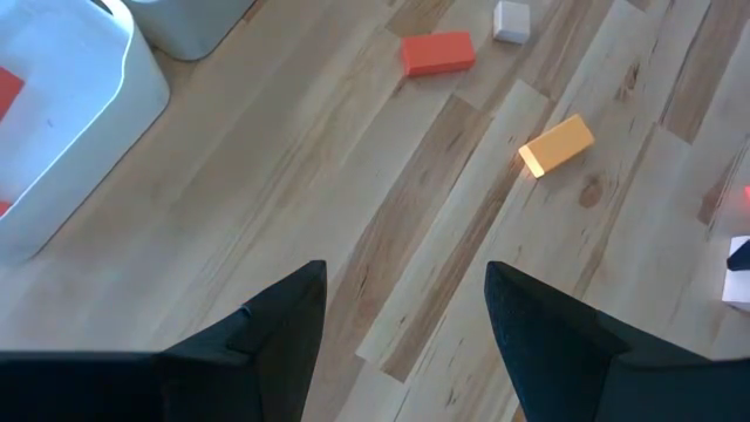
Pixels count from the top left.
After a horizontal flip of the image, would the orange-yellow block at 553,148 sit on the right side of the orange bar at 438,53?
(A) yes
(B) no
B

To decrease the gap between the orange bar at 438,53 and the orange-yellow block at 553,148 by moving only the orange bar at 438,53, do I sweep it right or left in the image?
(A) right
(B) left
A

